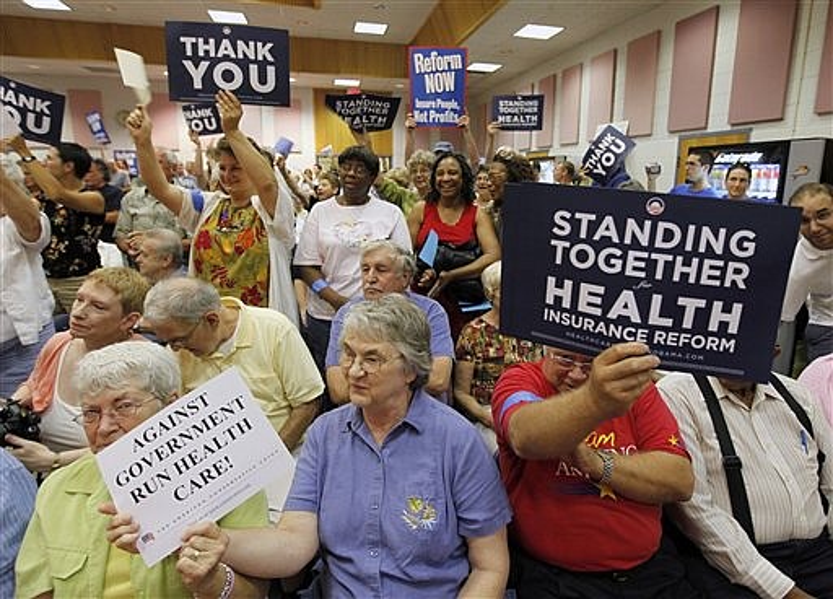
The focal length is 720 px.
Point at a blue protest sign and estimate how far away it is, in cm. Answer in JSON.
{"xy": [648, 274], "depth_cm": 147.4}
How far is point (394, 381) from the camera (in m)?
1.813
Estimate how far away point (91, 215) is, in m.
3.755
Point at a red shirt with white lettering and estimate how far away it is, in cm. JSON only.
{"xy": [570, 494], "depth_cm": 178.4}
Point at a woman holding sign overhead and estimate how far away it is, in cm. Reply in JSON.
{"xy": [231, 215], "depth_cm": 290.7}
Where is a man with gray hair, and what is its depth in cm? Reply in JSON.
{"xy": [239, 347], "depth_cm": 228.4}
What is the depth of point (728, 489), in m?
1.980
